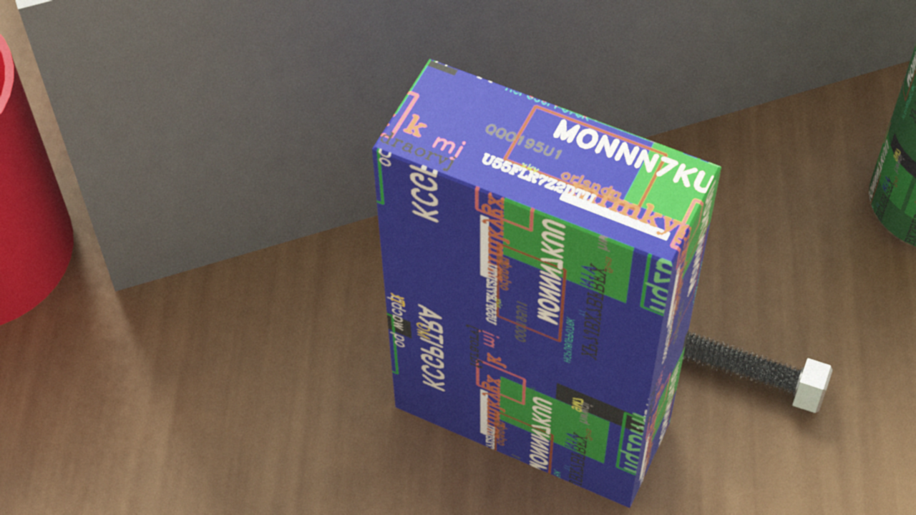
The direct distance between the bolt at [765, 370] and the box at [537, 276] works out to 15.3 centimetres.
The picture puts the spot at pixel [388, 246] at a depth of 55.1 centimetres.
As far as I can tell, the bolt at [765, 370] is 63.9 centimetres from the camera.
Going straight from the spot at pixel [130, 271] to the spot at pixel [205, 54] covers 12.4 centimetres.
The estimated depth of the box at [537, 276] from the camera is 52.3 centimetres.
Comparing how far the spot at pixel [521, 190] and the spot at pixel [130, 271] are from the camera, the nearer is the spot at pixel [521, 190].
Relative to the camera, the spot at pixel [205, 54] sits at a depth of 58.3 centimetres.
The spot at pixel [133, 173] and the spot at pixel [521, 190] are 18.6 centimetres apart.
